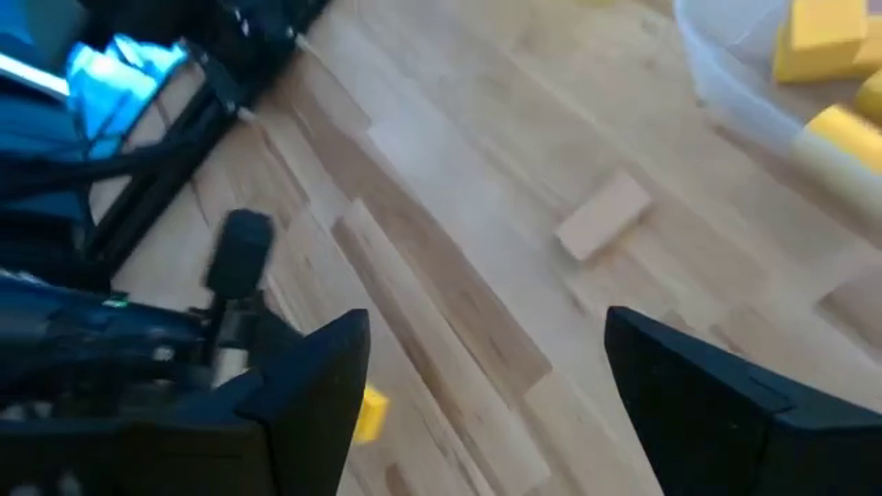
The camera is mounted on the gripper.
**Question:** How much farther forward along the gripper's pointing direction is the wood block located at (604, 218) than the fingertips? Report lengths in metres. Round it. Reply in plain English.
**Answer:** The forward distance from the fingertips along the tool axis to the wood block located at (604, 218) is 0.19 metres.

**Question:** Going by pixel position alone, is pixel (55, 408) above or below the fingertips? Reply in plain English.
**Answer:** Pixel (55, 408) appears below the fingertips in the photo.

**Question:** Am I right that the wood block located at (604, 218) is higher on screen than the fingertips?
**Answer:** Yes.

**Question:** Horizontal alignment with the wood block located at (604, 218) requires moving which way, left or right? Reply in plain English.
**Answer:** To bring the tool in line with the wood block located at (604, 218), nudge it right.

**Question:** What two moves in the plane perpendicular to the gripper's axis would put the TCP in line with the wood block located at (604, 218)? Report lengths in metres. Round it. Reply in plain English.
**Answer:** The in-plane displacement from the gripper axis to the wood block located at (604, 218) amounts to 0.09 metres to the right and 0.03 metres down.

